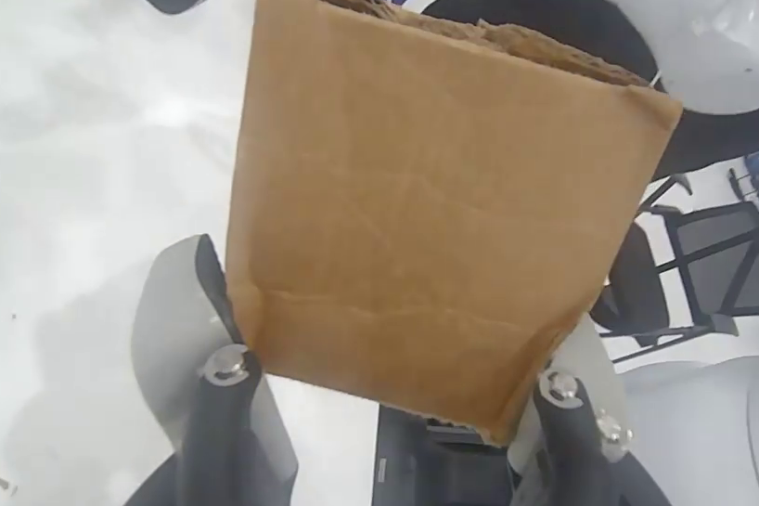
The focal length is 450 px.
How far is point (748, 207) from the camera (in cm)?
168.1
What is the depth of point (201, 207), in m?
0.30
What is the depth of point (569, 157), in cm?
8.1
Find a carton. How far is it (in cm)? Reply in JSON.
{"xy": [433, 206], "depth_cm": 8.6}
